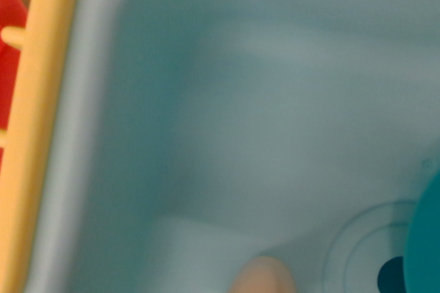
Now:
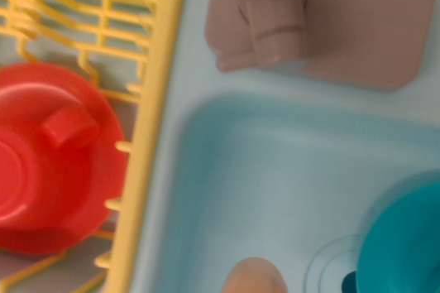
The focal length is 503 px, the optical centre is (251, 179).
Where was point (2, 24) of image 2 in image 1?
out of view
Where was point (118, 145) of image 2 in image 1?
[5, 34]
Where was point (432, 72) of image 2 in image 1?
out of view
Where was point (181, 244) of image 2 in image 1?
[131, 214]
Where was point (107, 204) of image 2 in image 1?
out of view
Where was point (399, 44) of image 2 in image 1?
out of view
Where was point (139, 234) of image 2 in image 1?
[42, 189]
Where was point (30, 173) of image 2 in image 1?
out of view
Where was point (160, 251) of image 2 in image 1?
[83, 219]
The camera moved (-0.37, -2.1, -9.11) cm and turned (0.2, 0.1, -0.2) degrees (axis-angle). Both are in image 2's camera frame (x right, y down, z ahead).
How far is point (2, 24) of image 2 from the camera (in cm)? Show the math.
In image 1: out of view, so can't triangulate
Depth ≈ 26.4 cm
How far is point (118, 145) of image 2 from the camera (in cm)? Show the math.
In image 1: (5, 34)
Lens distortion: small
Without the rotation = (5, 34) rotated by (-0.2, -0.1, 0.2) degrees = (5, 35)
Parallax in x = 5 - 118 = -113 px
Pixels from centre = 5 - 251 = -246 px
Depth = (focal length * move right - pixels from centre * move ahead) / parallax = (503 * (-0.37) - (-246) * (-9.11)) / (-113) = (-186.11 - 2241.06) / (-113) = -2427.17 / (-113) = 21.5 cm
